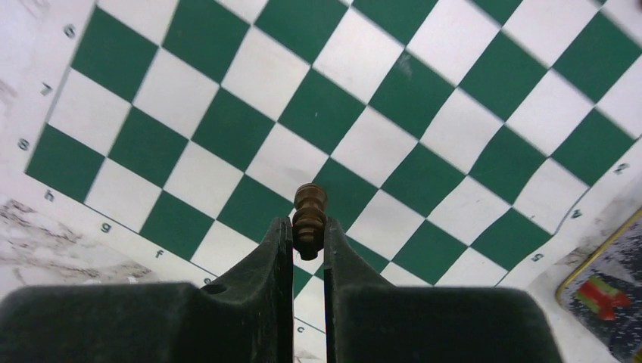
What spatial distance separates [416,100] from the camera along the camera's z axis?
0.187 m

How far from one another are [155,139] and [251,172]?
59mm

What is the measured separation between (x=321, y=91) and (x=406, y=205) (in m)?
0.087

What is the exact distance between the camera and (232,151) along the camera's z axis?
0.642ft

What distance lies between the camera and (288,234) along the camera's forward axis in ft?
0.398

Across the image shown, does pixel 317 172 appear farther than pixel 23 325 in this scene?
Yes

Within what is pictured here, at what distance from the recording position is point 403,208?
0.208 meters

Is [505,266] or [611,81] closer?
[611,81]

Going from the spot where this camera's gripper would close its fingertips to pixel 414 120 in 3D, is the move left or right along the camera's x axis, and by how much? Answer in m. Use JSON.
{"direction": "right", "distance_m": 0.058}

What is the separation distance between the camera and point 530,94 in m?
0.187

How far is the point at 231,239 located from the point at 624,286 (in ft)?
0.791

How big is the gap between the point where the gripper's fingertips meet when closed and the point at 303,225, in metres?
0.006

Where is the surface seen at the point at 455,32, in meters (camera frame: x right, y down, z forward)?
(0.072, -0.082, 0.177)

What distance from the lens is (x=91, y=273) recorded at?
222 mm

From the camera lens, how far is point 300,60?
18.0 cm

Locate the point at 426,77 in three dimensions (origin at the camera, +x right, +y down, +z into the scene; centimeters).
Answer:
(5.8, -5.9, 18.4)

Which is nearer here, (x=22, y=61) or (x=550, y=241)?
(x=22, y=61)

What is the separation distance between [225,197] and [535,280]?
0.717ft

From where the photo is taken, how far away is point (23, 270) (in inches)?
8.69

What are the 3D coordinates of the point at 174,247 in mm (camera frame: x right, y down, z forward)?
(-97, 42, 215)

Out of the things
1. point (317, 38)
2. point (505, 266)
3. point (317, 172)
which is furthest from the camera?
point (505, 266)

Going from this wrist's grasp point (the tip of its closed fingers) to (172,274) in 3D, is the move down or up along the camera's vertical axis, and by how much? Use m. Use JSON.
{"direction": "down", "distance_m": 0.043}

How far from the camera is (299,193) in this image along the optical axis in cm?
17.4

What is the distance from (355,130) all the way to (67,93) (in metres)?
0.165

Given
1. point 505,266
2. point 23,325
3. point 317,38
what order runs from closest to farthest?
point 23,325 → point 317,38 → point 505,266

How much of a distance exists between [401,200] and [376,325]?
180 mm

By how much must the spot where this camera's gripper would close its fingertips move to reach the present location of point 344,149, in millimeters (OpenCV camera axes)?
(18, -39, 46)
